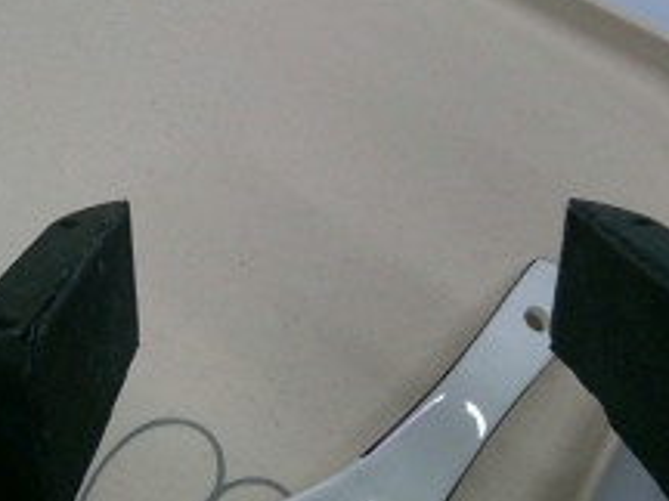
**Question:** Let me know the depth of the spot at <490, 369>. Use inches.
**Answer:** About 6.2 inches.

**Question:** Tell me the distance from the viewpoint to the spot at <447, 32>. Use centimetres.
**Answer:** About 20.0 centimetres.

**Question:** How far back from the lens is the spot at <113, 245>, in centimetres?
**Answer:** About 8.7 centimetres.

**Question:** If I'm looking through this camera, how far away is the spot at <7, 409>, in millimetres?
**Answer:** About 65 millimetres.

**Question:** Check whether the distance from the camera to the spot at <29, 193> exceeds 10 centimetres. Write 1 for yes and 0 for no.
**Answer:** 1

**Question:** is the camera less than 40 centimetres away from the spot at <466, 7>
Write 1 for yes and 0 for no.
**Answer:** 1

